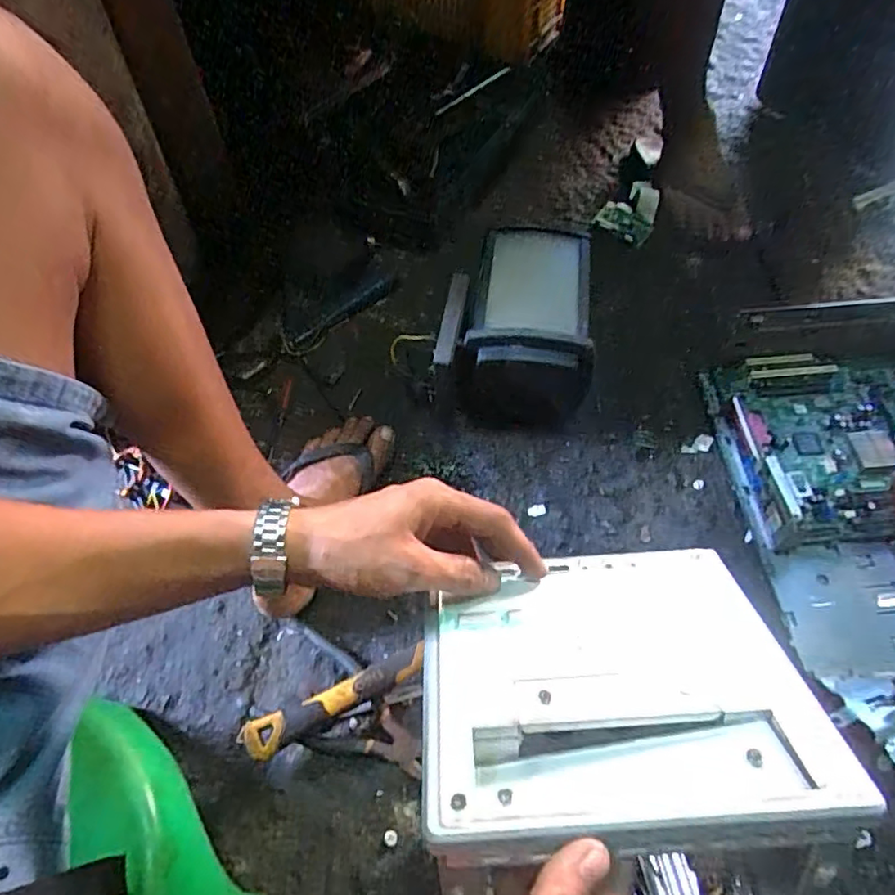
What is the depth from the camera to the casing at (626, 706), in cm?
32.3
